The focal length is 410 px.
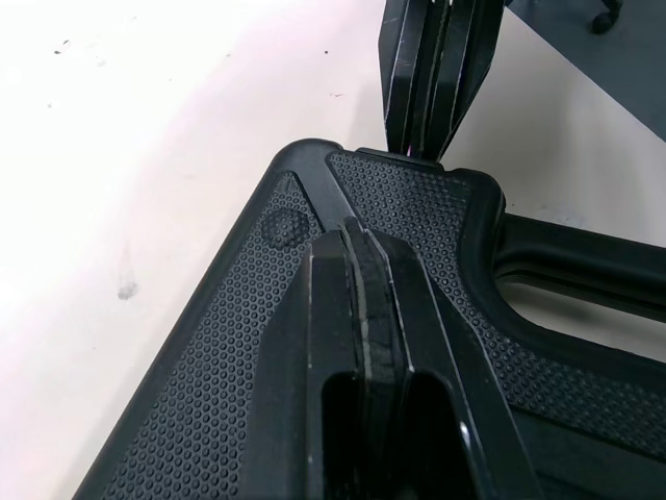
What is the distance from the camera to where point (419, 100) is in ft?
0.421

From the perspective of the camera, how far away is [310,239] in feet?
0.356

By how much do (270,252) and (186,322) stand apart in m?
0.027

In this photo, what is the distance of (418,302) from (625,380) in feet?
0.170

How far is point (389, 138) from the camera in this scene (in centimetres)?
13.5

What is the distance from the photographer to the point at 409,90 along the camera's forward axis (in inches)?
4.96

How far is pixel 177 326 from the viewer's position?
99mm

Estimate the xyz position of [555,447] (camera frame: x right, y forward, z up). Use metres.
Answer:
(0.042, 0.076, -0.038)

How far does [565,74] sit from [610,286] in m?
0.141

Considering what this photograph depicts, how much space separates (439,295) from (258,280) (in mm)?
49

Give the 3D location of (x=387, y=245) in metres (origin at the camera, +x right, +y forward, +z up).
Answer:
(0.011, 0.081, 0.001)

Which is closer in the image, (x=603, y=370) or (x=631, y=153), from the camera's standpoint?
(x=603, y=370)

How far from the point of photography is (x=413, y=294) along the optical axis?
6.7 centimetres

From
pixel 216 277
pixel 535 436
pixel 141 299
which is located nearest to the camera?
pixel 535 436

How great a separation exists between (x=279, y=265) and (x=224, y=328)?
2.1 centimetres

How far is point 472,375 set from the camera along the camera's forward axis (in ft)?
0.185

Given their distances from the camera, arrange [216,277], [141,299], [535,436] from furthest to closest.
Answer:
[141,299], [216,277], [535,436]

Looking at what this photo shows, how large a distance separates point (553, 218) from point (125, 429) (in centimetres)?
15.6

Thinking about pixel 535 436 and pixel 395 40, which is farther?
pixel 395 40

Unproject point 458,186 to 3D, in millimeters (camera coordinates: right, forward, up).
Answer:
(35, 113, 17)

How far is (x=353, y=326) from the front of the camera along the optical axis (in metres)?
0.061

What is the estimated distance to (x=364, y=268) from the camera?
0.074m

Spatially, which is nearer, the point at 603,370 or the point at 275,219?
the point at 603,370
